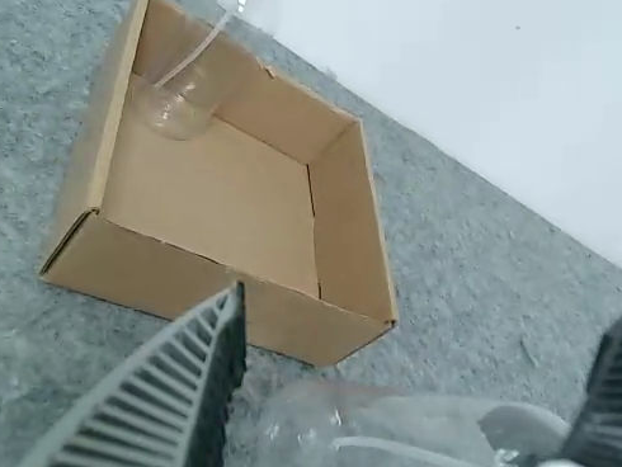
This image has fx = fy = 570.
Which is closer to where the photo was taken from, the surface at 598,157 or the surface at 142,108?
Pretty sure it's the surface at 142,108.

How much extra depth does the surface at 32,122 have over the surface at 81,460? (in centimeters)
My estimate is 19.5 centimetres.

Need depth of the surface at 133,466 from the camera. (in centimeters)
It's roughly 8.1 centimetres from the lens.

Need depth of the surface at 83,121 from the camera. (in centimeters)
Its depth is about 29.1 centimetres.

